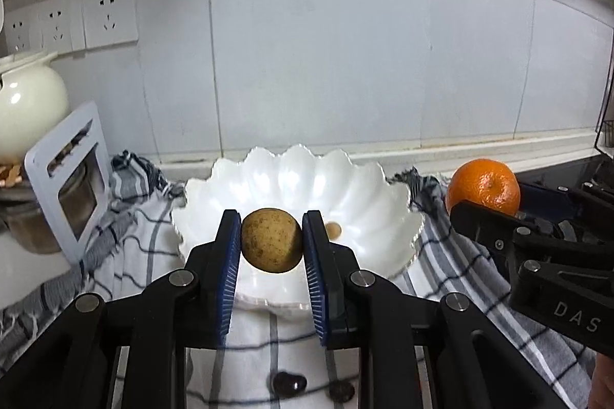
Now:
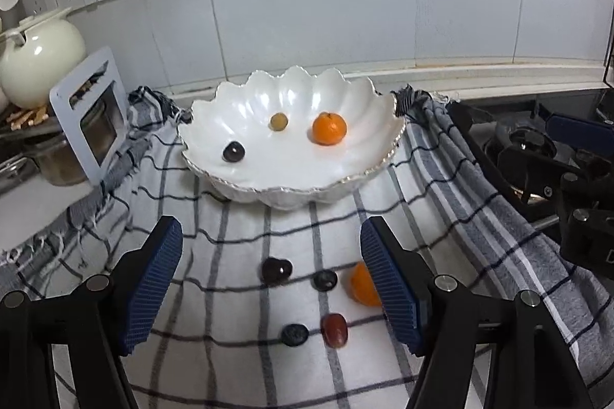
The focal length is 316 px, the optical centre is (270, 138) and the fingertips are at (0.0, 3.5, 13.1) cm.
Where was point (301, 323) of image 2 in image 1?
out of view
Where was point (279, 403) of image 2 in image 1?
out of view
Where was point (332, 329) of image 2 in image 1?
out of view
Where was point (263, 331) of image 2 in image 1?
out of view
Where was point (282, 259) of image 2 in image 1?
[296, 374]
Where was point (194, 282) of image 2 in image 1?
[196, 395]
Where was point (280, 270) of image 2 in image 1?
[294, 385]
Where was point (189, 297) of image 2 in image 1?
out of view
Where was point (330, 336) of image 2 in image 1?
out of view
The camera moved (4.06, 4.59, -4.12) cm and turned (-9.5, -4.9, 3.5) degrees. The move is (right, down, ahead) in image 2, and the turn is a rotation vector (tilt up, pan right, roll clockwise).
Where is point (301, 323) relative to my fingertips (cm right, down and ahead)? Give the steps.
Match in image 1: out of view, so can't triangulate
Depth ≈ 23.9 cm
Right of the camera ≈ 2.7 cm
Down from the camera ≈ 16.0 cm
Offset = (right, down, depth) - fingertips = (2.7, 16.0, 23.9) - (0.0, 3.5, 13.1) = (2.7, 12.5, 10.8) cm
Would closing now pinch that exact spot? no
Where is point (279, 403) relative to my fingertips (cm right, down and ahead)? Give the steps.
Match in image 1: out of view, so can't triangulate
Depth ≈ 17.9 cm
Right of the camera ≈ 0.6 cm
Down from the camera ≈ 20.3 cm
Offset = (right, down, depth) - fingertips = (0.6, 20.3, 17.9) - (0.0, 3.5, 13.1) = (0.6, 16.8, 4.8) cm
Would closing now pinch that exact spot? no
